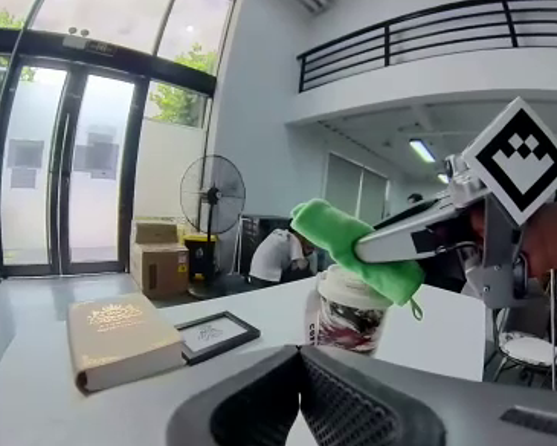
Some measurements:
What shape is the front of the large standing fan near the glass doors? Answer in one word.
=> Round
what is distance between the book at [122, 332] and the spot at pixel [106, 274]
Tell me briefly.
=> roughly 2.86 meters
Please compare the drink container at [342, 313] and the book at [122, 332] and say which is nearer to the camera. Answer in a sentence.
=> That's the drink container.
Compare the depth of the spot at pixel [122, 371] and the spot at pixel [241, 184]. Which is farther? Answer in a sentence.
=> The spot at pixel [241, 184], it's more distant.
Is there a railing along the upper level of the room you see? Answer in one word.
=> Yes
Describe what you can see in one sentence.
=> A robot arm holds a green cloth by a lidded cup on a white table with a thick tan book and a dark-framed picture, in a bright room with glass doors, a standing fan and a person in the background.
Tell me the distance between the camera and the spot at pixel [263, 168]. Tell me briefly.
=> Roughly 3.44 meters.
